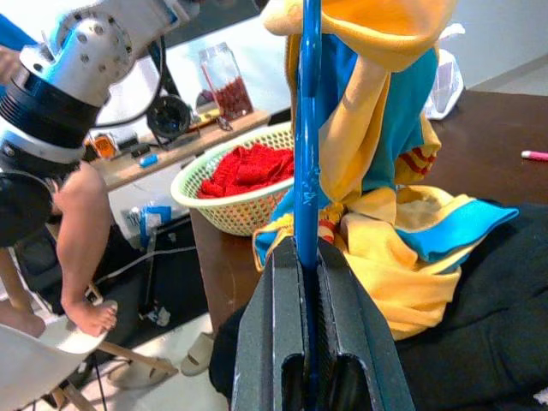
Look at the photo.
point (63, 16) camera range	24 cm
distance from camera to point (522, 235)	28 cm
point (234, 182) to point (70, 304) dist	70 cm
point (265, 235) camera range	41 cm
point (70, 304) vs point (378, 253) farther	Point (70, 304)
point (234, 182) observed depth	60 cm
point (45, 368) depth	81 cm
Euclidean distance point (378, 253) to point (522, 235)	12 cm
